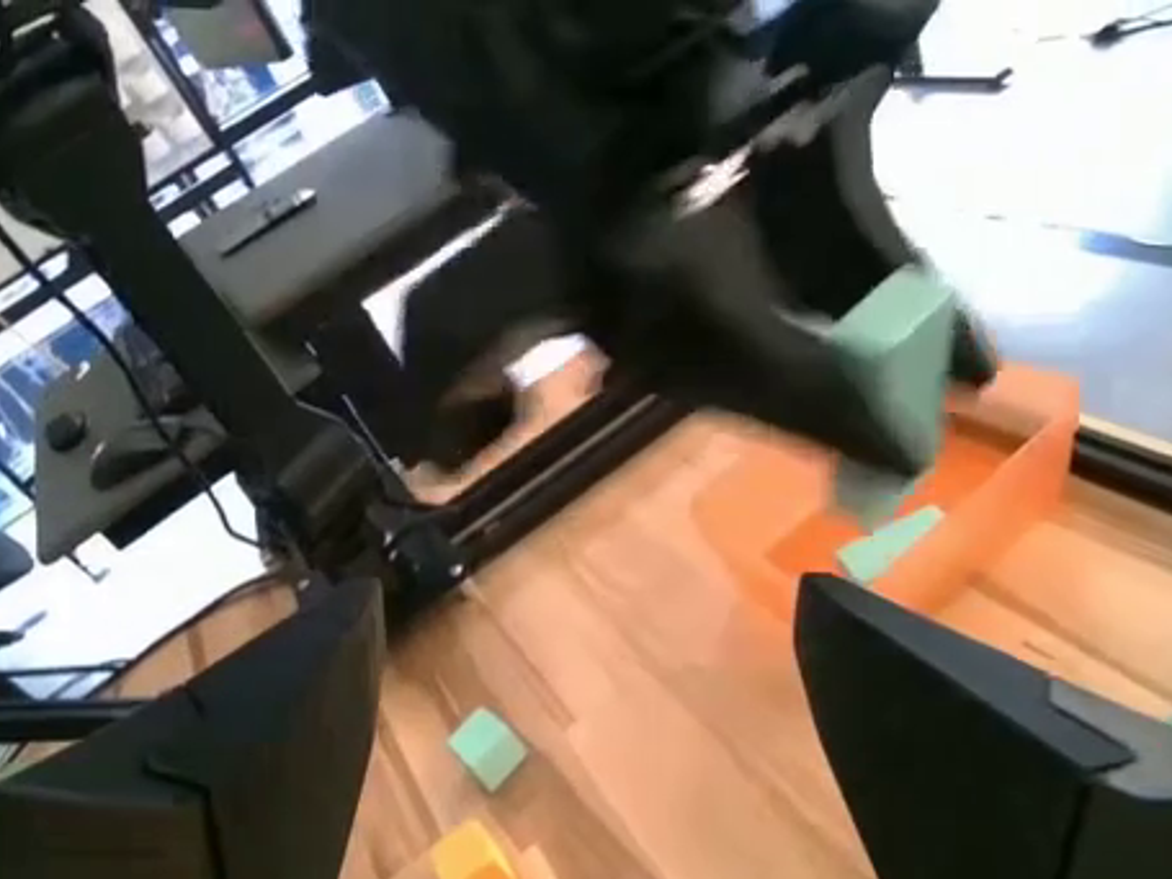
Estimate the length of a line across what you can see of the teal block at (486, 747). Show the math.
Actual size ≈ 3.8 cm
Edge pixels: (463, 724), (511, 771)
Size in the image = √((511 - 463)² + (771 - 724)²) = 67 px
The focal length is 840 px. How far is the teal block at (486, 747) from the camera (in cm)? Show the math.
Distance from the camera = focal length × actual size / size in the image = 840 × 3.8 / 67 = 47.6 cm
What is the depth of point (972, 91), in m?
2.891
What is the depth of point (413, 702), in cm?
56.8
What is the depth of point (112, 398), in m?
1.120
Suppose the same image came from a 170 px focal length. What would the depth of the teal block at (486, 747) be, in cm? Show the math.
Distance from the camera = focal length × actual size / size in the image = 170 × 3.8 / 67 = 9.6 cm
